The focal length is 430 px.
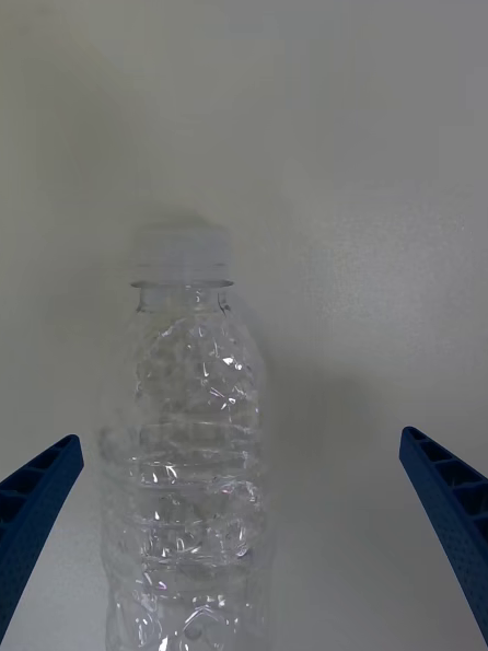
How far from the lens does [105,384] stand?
0.18m

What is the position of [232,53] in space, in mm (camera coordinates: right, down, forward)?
(-4, -103, 160)

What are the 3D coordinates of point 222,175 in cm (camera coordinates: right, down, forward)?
(-0.8, -5.8, 16.7)

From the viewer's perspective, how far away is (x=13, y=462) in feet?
0.62

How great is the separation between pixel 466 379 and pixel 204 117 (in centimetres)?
14.5

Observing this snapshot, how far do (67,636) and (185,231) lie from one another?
0.633 ft

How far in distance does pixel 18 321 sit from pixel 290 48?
15.3 centimetres

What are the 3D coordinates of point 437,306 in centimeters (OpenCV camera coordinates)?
(7.5, -0.7, 16.7)

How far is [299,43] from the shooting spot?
0.519 feet

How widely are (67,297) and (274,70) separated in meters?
0.12

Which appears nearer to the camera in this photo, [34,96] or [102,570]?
[34,96]

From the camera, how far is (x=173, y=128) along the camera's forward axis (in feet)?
0.54

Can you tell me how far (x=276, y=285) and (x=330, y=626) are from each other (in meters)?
0.15

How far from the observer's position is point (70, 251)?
0.573 feet

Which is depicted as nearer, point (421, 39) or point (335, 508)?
point (421, 39)

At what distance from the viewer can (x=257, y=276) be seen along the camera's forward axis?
171mm

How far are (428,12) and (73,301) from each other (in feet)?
0.57

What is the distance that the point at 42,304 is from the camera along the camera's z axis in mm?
178

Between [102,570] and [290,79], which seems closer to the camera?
[290,79]

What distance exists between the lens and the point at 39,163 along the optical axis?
0.17 m

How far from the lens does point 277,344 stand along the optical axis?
0.17 meters
